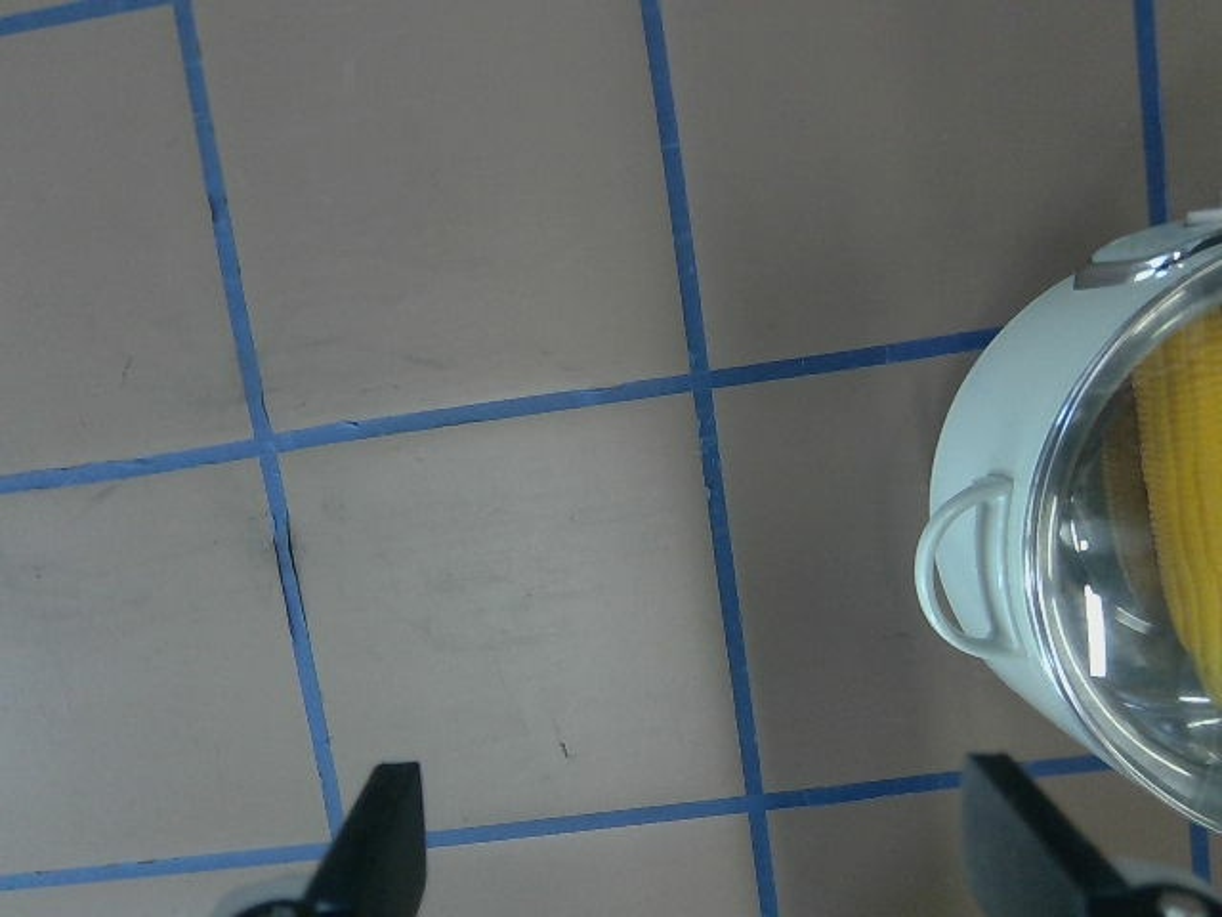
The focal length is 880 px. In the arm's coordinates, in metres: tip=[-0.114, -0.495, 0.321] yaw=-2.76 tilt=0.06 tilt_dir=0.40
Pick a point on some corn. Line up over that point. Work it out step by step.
Corn: at (1177, 381)
Spot straight below the gripper: (675, 504)
Error right in the image: about 0.210 m
Error up in the image: about 0.066 m
Image right, in the arm's axes = (cos(yaw), sin(yaw)) = (cos(-2.76), sin(-2.76)) = (-0.928, -0.372)
Image up, in the arm's axes = (-sin(yaw), cos(yaw)) = (0.372, -0.928)
Move = error right * image right + error up * image up = 0.210 * (-0.928, -0.372) + 0.066 * (0.372, -0.928) = (-0.170, -0.139) m
New position = tip + move = (-0.114, -0.495) + (-0.170, -0.139) = (-0.284, -0.634) m
Length of the move = sqrt((-0.170)^2 + (-0.139)^2) = 0.220 m
Already lined up (within 0.02 m)? 0.220 >= 0.02, so no
